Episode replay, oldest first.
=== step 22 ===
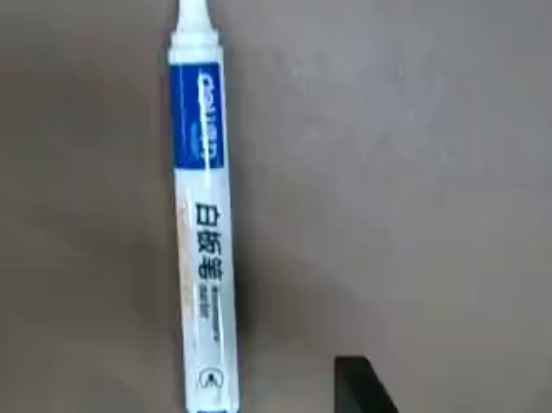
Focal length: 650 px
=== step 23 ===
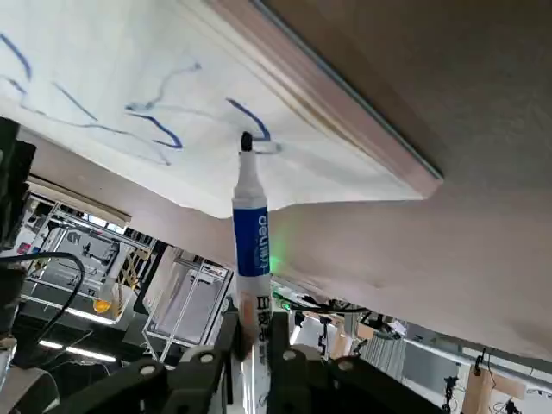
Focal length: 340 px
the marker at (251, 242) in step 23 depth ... 125 mm
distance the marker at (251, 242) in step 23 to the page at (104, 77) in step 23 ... 83 mm
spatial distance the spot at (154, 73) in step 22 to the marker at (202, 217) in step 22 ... 42 mm
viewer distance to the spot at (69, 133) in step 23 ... 221 mm
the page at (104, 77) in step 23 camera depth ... 125 mm
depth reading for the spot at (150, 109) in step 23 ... 136 mm
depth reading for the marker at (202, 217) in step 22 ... 173 mm
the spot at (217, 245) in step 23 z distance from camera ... 694 mm
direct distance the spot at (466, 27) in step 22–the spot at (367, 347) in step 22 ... 95 mm
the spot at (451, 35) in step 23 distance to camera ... 72 mm
